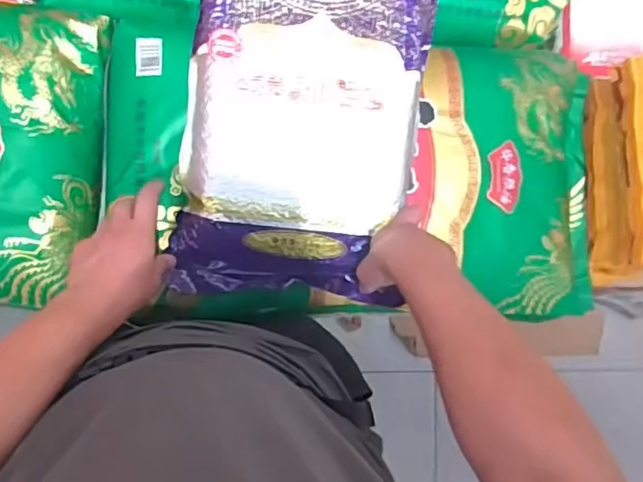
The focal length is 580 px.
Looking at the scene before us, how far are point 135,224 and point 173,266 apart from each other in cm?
9.4

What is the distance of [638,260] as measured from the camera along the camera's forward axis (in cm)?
80.6

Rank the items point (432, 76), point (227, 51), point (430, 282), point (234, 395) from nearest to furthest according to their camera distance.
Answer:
point (234, 395), point (430, 282), point (227, 51), point (432, 76)

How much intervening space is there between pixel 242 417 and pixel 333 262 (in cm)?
32.2

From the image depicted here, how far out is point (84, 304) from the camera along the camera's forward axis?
19.57 inches

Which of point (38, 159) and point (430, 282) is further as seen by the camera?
point (38, 159)

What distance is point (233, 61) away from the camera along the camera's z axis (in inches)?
24.58

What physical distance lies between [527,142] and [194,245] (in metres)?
0.456

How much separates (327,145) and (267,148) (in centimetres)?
6.9

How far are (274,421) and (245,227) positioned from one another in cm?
30.5

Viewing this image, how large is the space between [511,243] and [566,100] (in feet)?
0.744

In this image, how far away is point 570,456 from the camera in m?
0.373

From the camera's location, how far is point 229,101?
0.628 meters

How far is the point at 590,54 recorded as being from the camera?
1044 mm

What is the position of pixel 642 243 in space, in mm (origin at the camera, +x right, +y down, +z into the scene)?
(415, 2, 801)

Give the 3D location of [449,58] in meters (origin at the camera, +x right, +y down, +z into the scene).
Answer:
(0.166, -0.240, 0.772)

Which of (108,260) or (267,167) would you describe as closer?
(108,260)

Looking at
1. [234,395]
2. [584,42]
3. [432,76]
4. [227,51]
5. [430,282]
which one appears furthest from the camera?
[584,42]

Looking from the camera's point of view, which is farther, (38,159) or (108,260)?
(38,159)

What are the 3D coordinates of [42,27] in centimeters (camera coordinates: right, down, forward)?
(-33.3, -25.5, 65.6)

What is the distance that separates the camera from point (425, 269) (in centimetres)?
52.7

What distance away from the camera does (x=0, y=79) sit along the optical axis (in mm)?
635

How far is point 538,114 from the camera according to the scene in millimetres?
800
